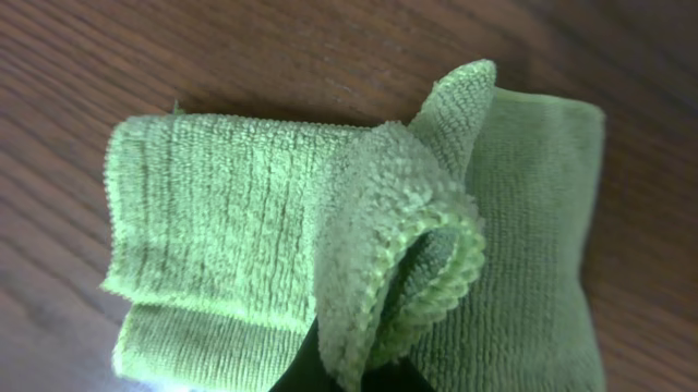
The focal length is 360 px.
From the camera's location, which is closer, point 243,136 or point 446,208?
point 446,208

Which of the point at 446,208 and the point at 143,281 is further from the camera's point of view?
the point at 143,281

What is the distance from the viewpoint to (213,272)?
0.131 m

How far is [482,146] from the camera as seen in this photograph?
13.3cm

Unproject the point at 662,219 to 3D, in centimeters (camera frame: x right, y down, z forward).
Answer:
(12.4, 1.0, 13.7)

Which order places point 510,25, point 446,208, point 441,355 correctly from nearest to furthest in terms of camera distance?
point 446,208
point 441,355
point 510,25

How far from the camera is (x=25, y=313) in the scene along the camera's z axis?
0.156 meters

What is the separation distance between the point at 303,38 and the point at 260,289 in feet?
0.333

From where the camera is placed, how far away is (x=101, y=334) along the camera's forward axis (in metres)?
0.154

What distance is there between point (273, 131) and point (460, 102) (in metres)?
0.064

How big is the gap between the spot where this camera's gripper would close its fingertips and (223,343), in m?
0.061

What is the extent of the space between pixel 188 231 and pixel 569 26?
0.168 m

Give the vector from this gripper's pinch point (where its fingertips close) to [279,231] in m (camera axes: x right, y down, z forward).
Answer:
(-0.024, -0.021, 0.034)

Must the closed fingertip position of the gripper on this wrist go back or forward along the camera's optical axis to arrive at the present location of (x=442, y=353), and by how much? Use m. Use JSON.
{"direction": "forward", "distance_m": 0.025}

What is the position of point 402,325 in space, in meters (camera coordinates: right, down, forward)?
(0.012, 0.028, 0.076)

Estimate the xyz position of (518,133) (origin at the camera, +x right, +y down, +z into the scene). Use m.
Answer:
(0.066, -0.023, 0.134)

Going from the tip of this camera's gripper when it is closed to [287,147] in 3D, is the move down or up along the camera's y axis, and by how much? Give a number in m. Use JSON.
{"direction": "up", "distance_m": 0.051}

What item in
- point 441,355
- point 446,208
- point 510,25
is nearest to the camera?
point 446,208

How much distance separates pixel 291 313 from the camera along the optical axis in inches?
5.07

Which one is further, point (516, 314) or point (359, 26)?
point (359, 26)

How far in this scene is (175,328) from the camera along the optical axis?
0.133 metres

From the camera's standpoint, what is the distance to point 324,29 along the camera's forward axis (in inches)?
5.72

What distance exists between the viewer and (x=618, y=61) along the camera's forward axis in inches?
5.41

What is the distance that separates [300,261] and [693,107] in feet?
0.530

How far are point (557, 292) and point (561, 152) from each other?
2.04 inches

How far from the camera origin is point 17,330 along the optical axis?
6.16 inches

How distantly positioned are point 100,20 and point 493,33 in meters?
0.166
